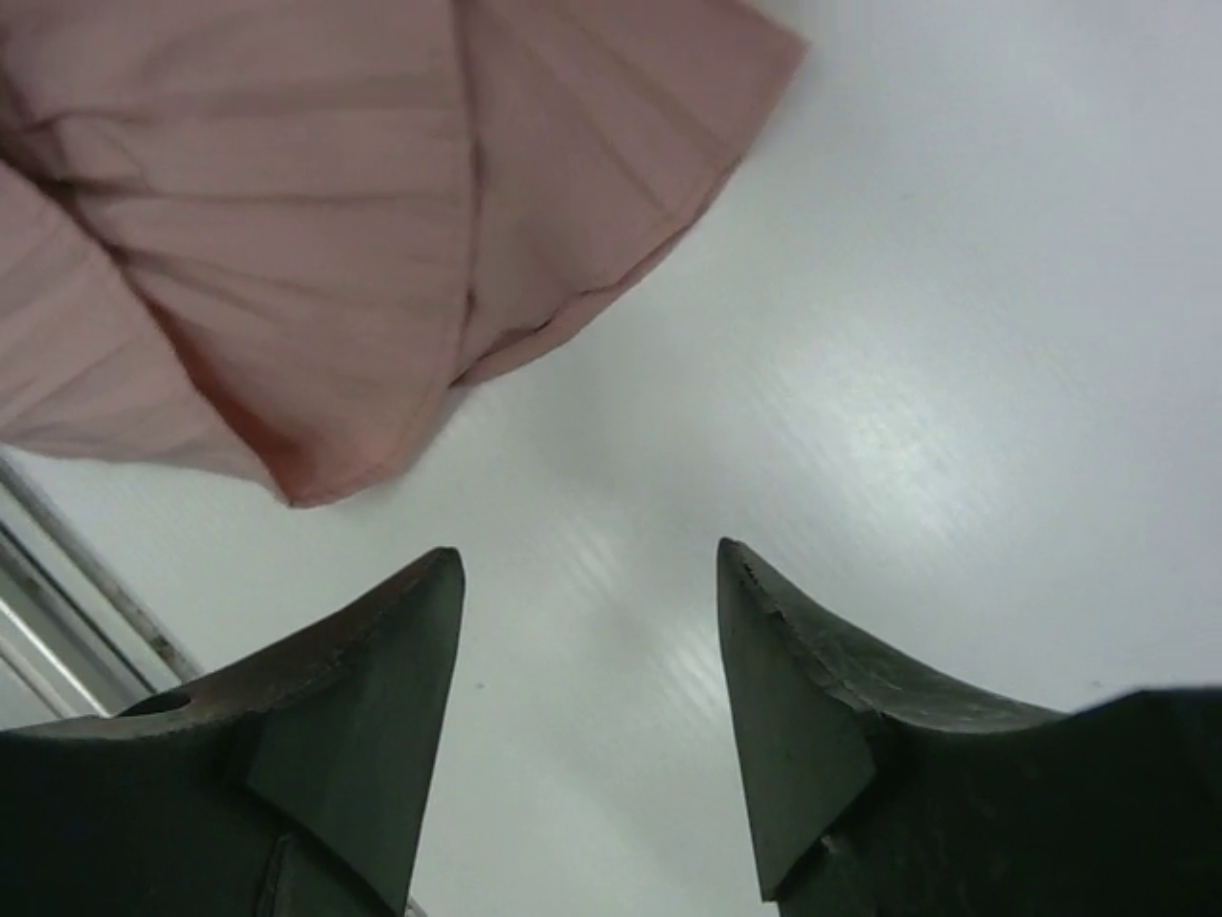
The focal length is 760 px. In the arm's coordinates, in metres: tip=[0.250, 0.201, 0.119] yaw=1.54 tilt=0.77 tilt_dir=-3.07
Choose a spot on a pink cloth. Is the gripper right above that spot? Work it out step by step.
Pink cloth: pixel (291, 218)
Going straight down, the gripper lands at: (627, 489)
Offset right in the picture ≈ -0.106 m
Offset up in the picture ≈ 0.087 m
Picture right, in the arm's axes = (cos(yaw), sin(yaw)) = (cos(1.54), sin(1.54)) = (0.031, 1.000)
Picture up, in the arm's axes = (-sin(yaw), cos(yaw)) = (-1.000, 0.031)
Move = offset right × picture right + offset up × picture up = -0.106 × (0.031, 1.000) + 0.087 × (-1.000, 0.031) = (-0.090, -0.103) m
New position = tip + move = (0.250, 0.201) + (-0.090, -0.103) = (0.160, 0.098) m
Length of the move = √((-0.090)² + (-0.103)²) = 0.137 m
Lined up (within 0.02 m)? 0.137 ≥ 0.02, so no
